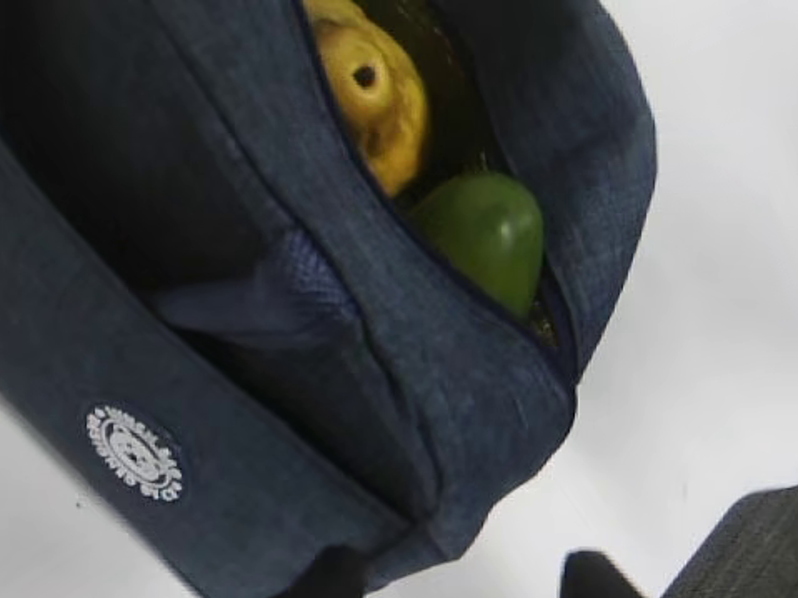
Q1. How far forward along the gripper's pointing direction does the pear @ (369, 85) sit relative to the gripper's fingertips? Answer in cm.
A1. 12.2

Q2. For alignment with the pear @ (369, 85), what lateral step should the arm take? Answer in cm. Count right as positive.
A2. -2.4

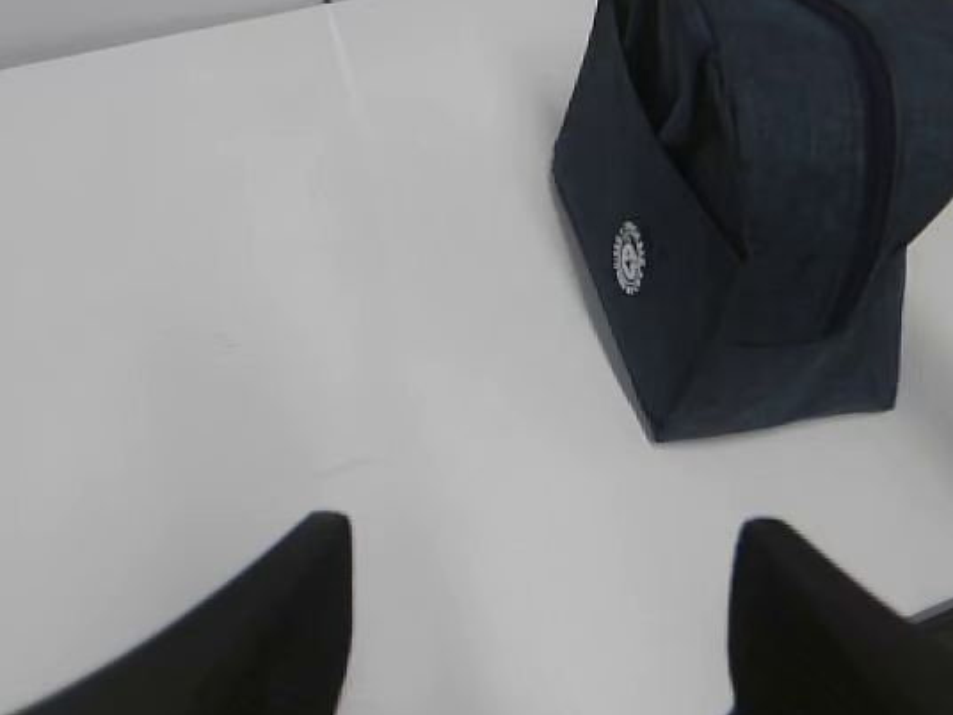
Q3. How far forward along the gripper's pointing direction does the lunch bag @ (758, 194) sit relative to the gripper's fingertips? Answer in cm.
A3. 20.7

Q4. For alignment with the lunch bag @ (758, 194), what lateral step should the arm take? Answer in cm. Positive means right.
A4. 7.9

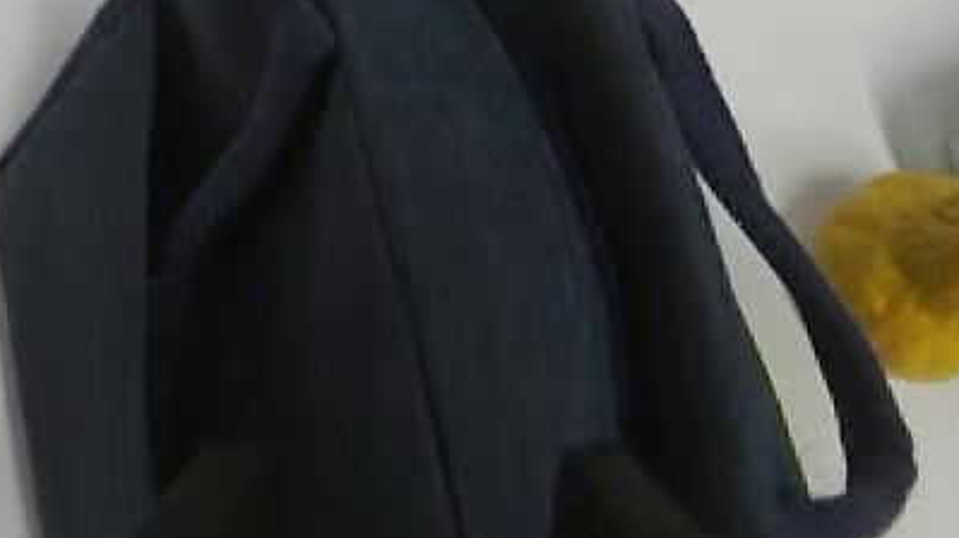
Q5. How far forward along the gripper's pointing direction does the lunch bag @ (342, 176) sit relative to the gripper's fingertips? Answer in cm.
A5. 10.9

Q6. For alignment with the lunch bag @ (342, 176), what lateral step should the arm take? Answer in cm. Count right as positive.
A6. -1.3

